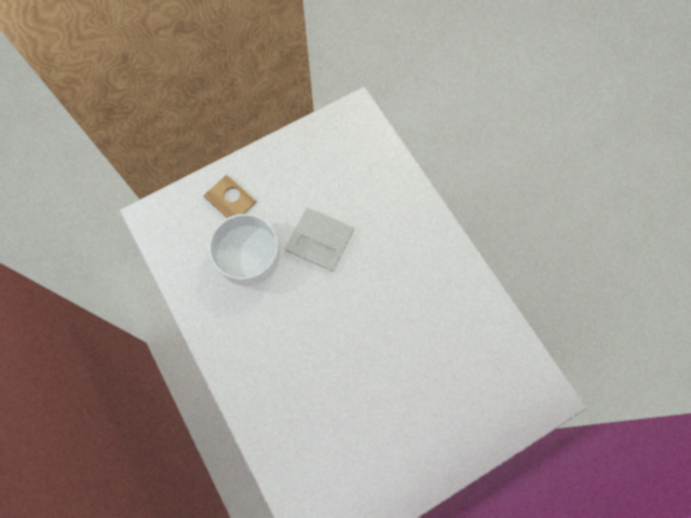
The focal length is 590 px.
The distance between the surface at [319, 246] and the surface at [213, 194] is 219 mm.
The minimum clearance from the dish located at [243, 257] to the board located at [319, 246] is 8 mm.
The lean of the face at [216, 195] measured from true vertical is 90°.
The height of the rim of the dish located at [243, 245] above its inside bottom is 46 mm.
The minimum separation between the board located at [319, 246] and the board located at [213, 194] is 89 mm.
